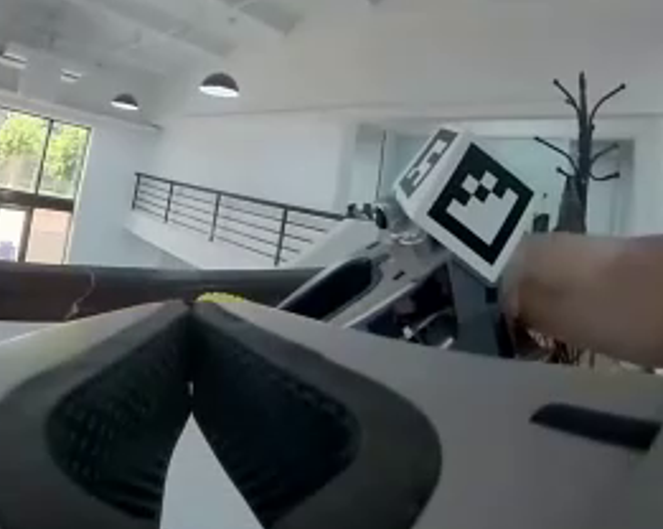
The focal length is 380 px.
Looking through the camera, pixel (488, 62) is about 3.9 m away.
The estimated distance from pixel (318, 113) to pixel (339, 52) is 0.9 m.
Of pixel (339, 52) and pixel (499, 103), the lower depth value goes to pixel (499, 103).
Pixel (146, 62) and pixel (488, 62) are 5.3 m apart.
Pixel (318, 113) is at a depth of 5.0 m.
From the look of it, pixel (257, 1) is 4.2 m from the camera.
